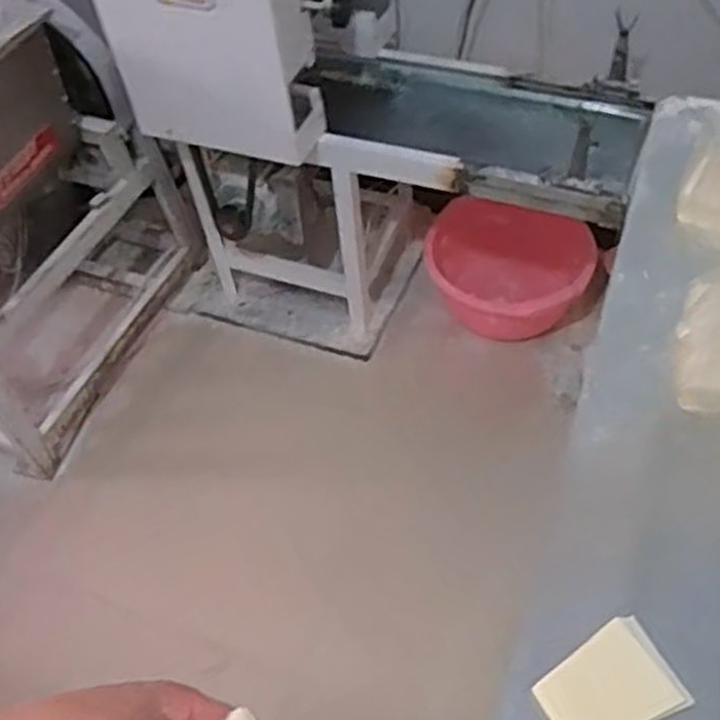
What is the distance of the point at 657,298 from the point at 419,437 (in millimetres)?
1032

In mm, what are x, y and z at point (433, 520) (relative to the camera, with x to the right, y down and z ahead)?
(157, 338, 1659)

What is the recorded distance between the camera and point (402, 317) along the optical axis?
6.837ft

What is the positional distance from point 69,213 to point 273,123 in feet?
2.814

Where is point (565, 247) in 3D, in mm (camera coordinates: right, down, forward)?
(531, -292, 2029)

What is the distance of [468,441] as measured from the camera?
190.7 centimetres

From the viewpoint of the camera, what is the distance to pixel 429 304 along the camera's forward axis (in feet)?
6.871

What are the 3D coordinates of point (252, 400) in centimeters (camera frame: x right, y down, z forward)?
(-27.3, 10.2, 200.6)

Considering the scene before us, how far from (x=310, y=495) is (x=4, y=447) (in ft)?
2.345

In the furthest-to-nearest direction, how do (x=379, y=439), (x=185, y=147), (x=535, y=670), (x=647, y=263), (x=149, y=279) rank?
(x=149, y=279) > (x=379, y=439) > (x=185, y=147) > (x=647, y=263) > (x=535, y=670)

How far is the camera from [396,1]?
1.765 meters

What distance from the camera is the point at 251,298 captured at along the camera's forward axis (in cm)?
210.3

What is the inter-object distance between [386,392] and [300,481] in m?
0.319

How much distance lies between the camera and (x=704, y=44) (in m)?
1.691

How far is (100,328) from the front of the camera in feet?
7.087

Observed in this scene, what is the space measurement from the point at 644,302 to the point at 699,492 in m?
0.258

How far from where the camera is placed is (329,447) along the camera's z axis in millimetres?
1921

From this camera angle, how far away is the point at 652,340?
921mm

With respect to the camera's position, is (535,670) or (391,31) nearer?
(535,670)

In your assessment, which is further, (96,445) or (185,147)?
(96,445)

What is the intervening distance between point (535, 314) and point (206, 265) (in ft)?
3.008

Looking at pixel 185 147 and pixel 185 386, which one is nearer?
pixel 185 147

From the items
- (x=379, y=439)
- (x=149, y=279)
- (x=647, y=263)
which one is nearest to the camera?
(x=647, y=263)
